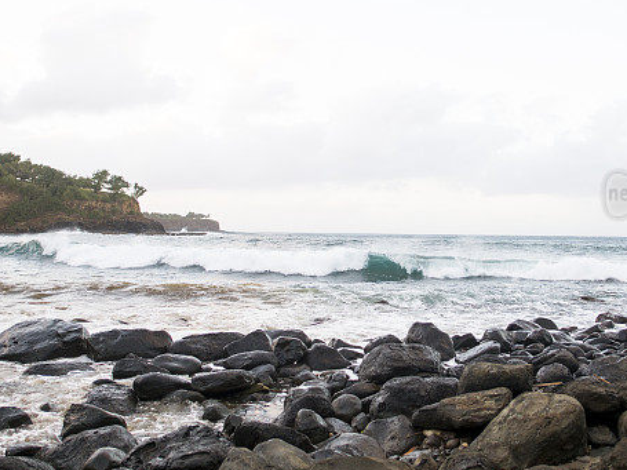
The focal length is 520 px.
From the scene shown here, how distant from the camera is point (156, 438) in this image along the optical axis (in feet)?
14.2

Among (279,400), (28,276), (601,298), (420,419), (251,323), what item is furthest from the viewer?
(28,276)

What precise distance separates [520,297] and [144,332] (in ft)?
35.0

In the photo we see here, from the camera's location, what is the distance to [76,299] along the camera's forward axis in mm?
12895

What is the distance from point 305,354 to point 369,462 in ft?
14.0

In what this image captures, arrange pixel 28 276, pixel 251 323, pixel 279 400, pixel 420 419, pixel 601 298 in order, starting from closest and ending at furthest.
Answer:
pixel 420 419, pixel 279 400, pixel 251 323, pixel 601 298, pixel 28 276

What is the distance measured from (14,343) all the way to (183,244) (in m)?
20.3

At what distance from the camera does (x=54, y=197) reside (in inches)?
3287

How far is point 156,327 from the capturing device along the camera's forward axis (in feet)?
32.2

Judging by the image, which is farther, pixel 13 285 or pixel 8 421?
pixel 13 285

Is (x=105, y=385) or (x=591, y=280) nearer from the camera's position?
(x=105, y=385)

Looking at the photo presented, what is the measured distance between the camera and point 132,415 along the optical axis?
5.35 metres

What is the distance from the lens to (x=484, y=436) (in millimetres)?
3769

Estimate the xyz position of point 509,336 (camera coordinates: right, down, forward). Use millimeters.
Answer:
(3351, 1729, 8672)

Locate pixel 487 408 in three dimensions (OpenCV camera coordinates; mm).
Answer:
(1429, 1409, 4218)

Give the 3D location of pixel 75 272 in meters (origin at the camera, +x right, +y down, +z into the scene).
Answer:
(-8.64, 1.31, 20.04)

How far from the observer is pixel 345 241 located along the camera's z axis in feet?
156

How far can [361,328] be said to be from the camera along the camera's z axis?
1001 centimetres

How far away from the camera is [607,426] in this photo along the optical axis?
3924mm

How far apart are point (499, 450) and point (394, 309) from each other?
878 centimetres

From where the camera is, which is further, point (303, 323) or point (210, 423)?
point (303, 323)

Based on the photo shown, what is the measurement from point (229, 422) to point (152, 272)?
17421mm

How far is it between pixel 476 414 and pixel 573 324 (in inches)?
306
